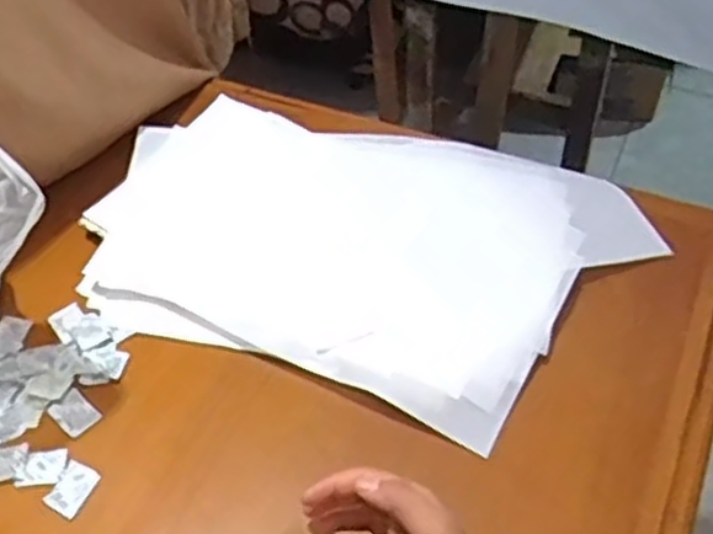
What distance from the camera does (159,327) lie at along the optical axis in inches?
29.68

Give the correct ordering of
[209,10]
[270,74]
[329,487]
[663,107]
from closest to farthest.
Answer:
[329,487], [209,10], [663,107], [270,74]

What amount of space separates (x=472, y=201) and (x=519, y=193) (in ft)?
0.15

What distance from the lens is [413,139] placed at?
872 millimetres

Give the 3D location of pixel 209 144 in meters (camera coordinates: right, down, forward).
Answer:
(-0.152, -0.127, 0.895)

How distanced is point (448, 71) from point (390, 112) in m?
0.48

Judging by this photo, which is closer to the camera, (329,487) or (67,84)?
(329,487)

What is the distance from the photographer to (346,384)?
0.70 meters

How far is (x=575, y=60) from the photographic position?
68.64 inches

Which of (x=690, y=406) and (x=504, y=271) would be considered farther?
(x=504, y=271)

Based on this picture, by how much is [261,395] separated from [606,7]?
2.227ft

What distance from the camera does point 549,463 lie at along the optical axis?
66.6cm

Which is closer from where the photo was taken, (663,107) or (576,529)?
(576,529)

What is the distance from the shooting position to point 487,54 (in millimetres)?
1674

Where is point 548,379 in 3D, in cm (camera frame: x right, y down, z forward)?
(15.4, 9.0, 70.7)

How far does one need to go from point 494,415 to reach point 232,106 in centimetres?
43.7

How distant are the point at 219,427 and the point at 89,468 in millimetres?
106

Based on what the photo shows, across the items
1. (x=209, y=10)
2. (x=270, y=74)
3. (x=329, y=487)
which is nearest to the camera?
(x=329, y=487)

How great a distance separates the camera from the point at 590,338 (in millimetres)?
725

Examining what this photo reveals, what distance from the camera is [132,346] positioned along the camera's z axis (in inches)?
29.39

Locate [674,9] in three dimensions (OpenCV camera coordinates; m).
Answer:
(0.363, -0.295, 1.015)

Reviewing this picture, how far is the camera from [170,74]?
911mm

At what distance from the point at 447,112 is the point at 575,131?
264 millimetres
